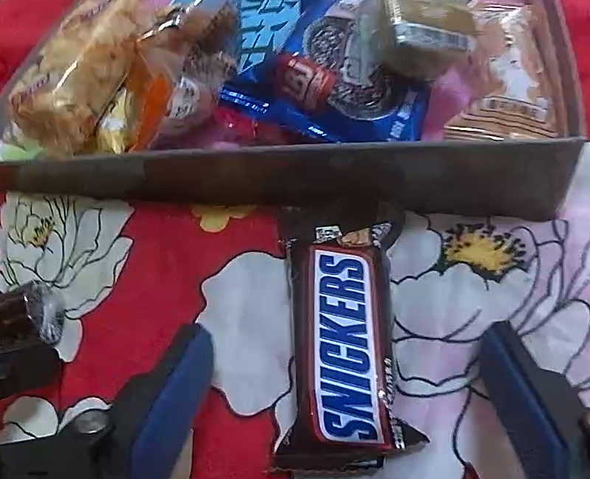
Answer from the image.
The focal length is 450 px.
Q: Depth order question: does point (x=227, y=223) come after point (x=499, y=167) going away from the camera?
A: yes
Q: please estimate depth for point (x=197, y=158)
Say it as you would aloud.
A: fifteen centimetres
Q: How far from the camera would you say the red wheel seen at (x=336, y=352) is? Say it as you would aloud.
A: no red wheel visible
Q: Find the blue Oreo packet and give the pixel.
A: (x=354, y=86)
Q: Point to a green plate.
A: not visible
